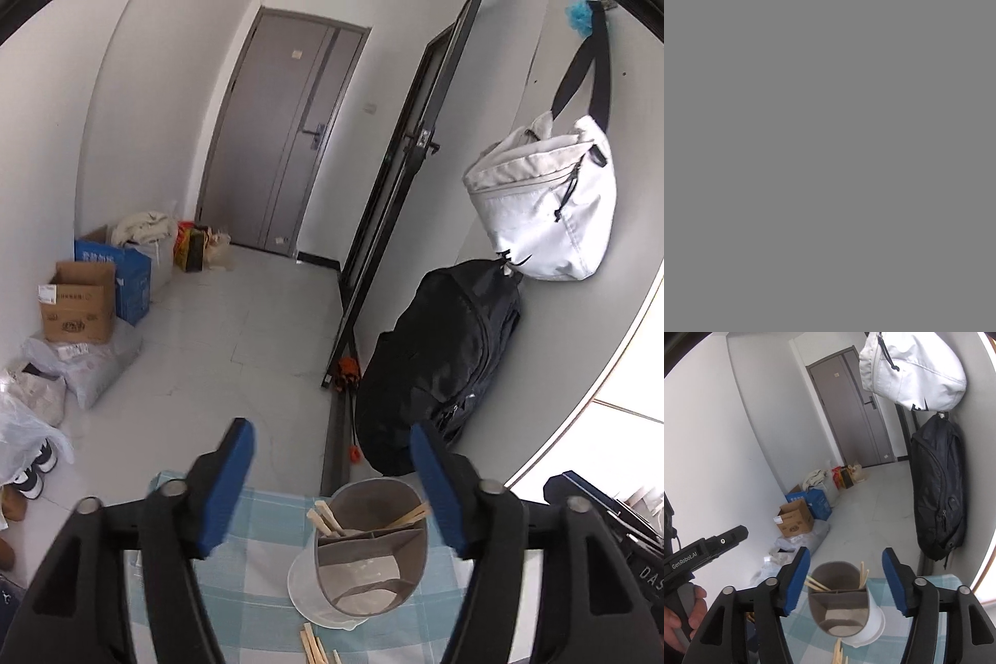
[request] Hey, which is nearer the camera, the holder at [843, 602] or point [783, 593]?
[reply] Point [783, 593] is nearer.
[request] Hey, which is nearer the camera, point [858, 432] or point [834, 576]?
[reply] Point [834, 576] is nearer.
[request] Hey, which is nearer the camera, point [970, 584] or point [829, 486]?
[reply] Point [970, 584] is nearer.
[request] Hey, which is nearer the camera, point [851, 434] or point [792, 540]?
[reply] Point [792, 540] is nearer.
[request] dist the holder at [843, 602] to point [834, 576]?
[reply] Close to 53 mm.
